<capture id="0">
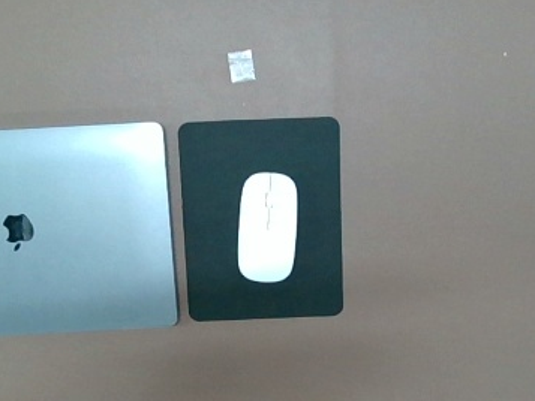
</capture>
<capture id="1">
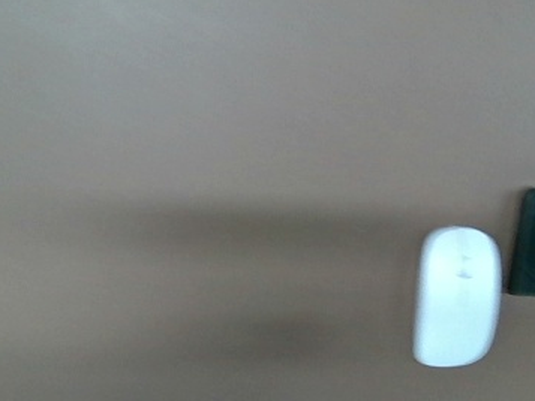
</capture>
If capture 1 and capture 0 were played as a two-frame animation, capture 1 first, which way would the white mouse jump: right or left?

left

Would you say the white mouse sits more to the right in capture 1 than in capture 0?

yes

